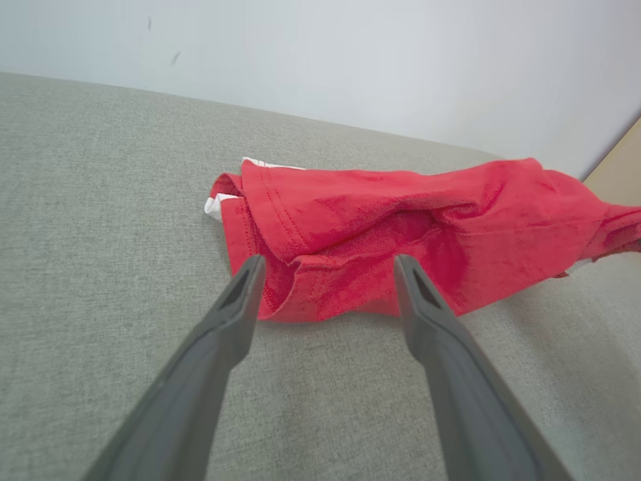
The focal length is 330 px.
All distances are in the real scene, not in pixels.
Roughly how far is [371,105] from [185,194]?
1.460 feet

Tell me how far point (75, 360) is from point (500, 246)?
21.3 cm

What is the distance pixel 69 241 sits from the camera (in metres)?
0.169

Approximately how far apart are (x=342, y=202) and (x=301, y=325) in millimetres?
74

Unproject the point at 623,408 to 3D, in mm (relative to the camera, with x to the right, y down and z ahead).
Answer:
(265, 147, 262)

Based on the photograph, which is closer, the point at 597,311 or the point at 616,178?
the point at 597,311

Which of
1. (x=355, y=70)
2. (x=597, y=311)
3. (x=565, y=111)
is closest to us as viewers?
(x=597, y=311)

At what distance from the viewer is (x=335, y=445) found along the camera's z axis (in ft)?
0.503

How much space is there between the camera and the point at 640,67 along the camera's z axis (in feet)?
2.106

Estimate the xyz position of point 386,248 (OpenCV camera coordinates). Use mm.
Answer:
(35, 5, 175)

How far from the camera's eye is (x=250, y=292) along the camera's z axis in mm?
92

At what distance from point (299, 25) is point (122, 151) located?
1.155ft

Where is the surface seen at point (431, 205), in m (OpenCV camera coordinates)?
(0.060, -0.019, 0.175)

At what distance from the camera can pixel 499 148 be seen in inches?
27.90

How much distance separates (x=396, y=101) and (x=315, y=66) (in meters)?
0.162

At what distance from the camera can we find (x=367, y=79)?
0.545m

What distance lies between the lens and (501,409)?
5.8cm

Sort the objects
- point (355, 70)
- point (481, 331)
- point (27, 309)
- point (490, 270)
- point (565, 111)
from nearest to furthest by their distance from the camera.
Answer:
point (27, 309), point (490, 270), point (481, 331), point (355, 70), point (565, 111)

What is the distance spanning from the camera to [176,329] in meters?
0.160

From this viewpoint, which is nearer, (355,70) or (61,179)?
(61,179)

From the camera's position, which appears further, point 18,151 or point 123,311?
point 18,151

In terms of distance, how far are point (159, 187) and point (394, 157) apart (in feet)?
0.932

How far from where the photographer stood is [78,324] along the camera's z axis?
14.5 cm
